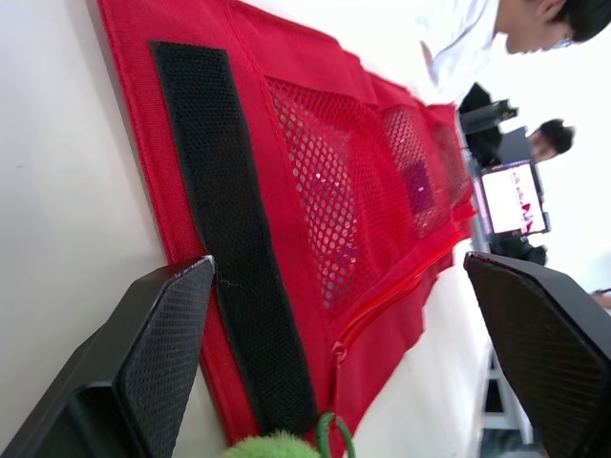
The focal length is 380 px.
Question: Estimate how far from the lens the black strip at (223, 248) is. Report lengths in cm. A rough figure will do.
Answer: The depth is 11 centimetres.

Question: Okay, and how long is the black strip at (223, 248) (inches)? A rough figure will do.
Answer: I'd guess 5 inches.

